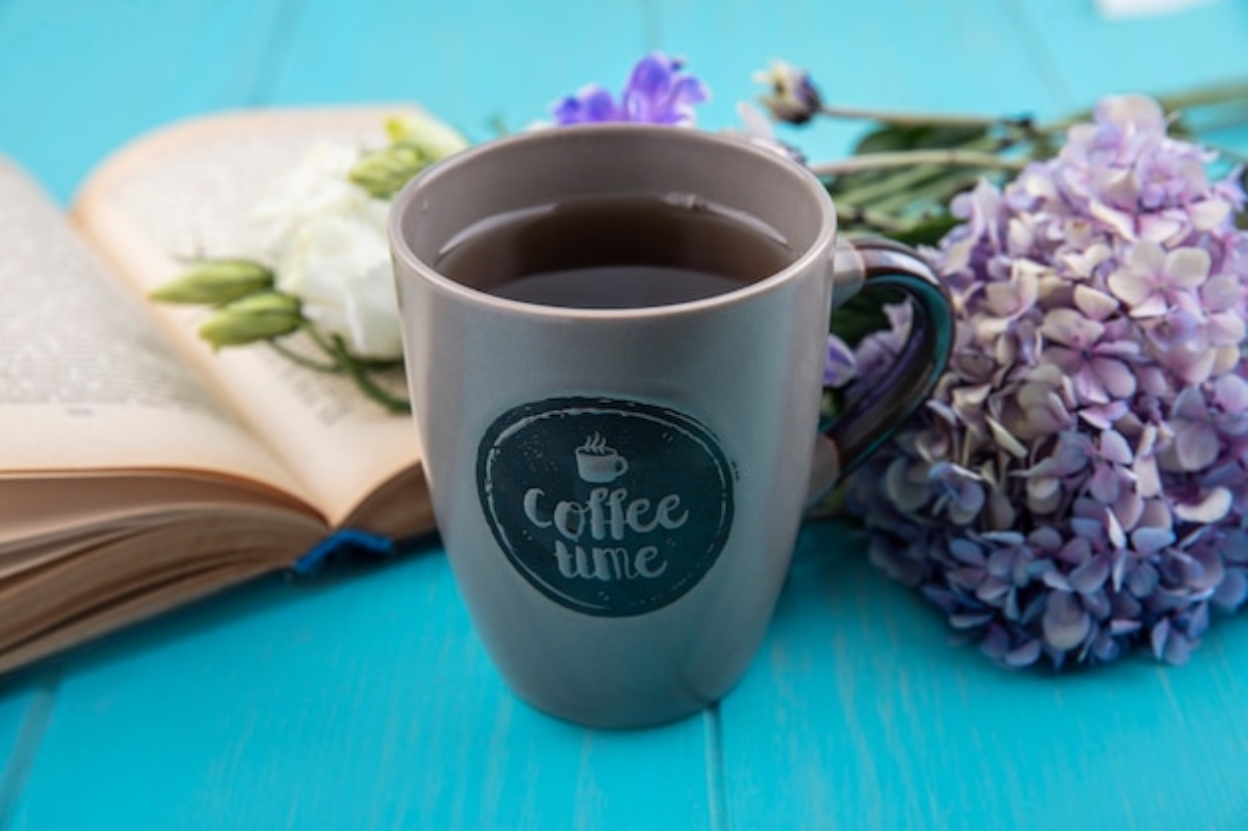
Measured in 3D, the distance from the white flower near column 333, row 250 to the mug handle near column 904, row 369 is 14 centimetres.
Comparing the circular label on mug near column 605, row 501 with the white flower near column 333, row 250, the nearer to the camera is the circular label on mug.
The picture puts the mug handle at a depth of 49 centimetres.
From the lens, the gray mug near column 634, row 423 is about 43 centimetres away.
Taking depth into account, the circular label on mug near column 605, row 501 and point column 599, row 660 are 5 centimetres apart.
